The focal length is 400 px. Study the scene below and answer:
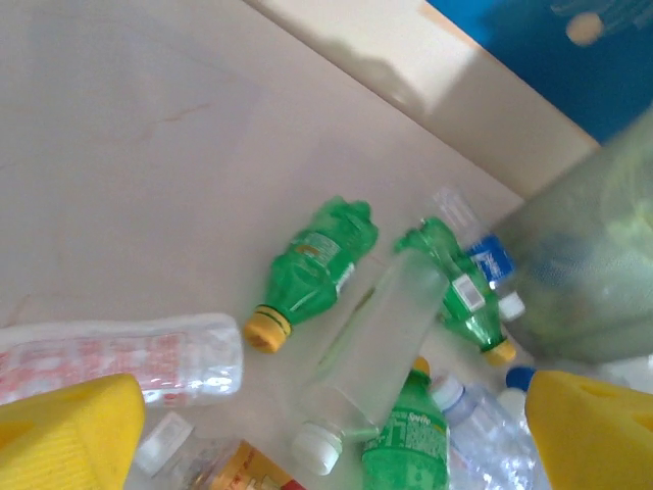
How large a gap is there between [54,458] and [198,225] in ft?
0.919

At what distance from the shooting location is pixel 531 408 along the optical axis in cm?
9.2

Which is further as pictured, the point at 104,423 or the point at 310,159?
the point at 310,159

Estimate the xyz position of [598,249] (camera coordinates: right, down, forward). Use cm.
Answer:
(25.7, 0.5, 37.6)

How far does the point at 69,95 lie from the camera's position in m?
0.334

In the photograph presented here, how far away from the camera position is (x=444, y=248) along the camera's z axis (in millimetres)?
400

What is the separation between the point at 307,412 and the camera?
0.929ft

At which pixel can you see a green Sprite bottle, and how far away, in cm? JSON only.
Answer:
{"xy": [408, 434], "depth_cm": 27.6}

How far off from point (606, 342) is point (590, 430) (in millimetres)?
422

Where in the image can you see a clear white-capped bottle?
(372, 352)

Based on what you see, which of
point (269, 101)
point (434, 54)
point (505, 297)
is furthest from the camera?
point (434, 54)

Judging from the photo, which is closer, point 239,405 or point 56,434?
point 56,434

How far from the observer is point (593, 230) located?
0.382 meters

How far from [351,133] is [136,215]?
296 mm

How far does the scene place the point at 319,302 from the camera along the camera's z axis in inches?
11.76

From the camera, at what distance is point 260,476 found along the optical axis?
21.5 centimetres

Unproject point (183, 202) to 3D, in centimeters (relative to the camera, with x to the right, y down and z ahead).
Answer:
(-12.2, -3.5, 33.8)

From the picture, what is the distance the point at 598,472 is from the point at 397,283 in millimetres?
273

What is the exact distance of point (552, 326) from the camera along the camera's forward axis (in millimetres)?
435
